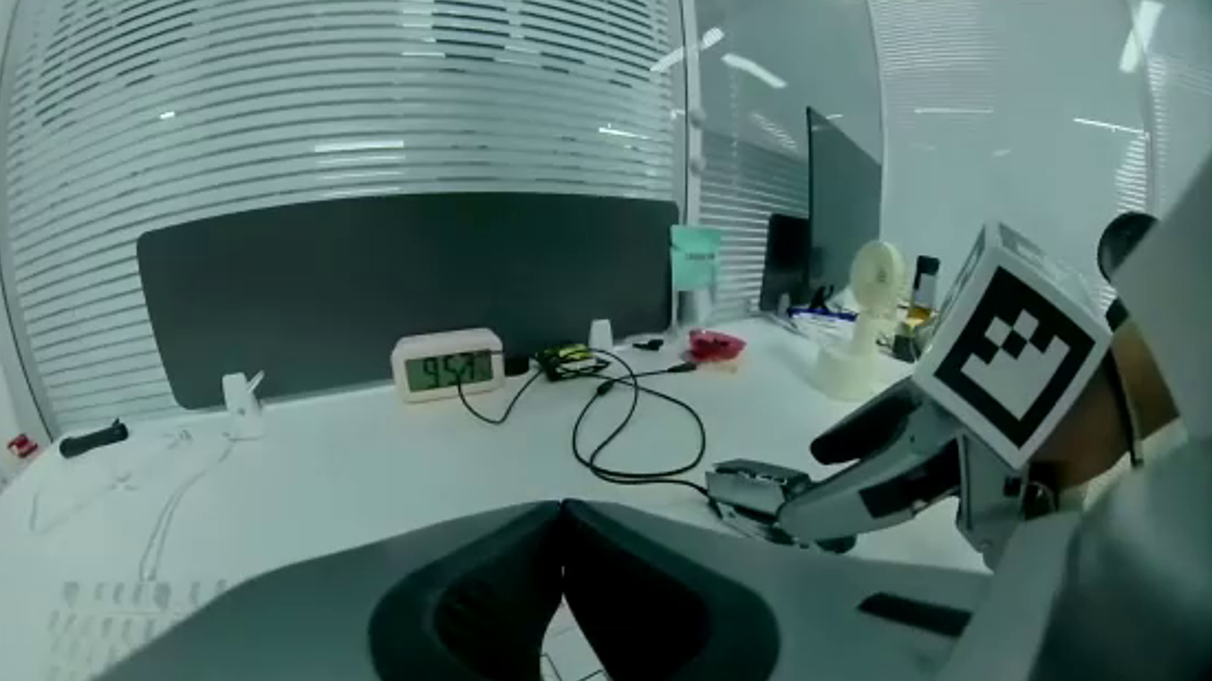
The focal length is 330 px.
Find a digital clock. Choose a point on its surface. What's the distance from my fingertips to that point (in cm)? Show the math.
Where the fingertips would meet: at (585, 494), depth ≈ 11.0 cm
Digital clock: at (437, 364), depth ≈ 39.9 cm
Ahead = object depth - fingertip depth = 39.9 - 11.0 = 28.9 cm
Right of the fingertips ≈ -16.4 cm
Down from the fingertips ≈ -2.4 cm
Distance = sqrt(ahead^2 + right^2 + down^2) = sqrt(28.9^2 + (-16.4)^2 + (-2.4)^2) = 33.3 cm
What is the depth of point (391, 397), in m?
0.41
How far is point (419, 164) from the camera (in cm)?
41.7
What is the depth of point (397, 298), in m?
0.41
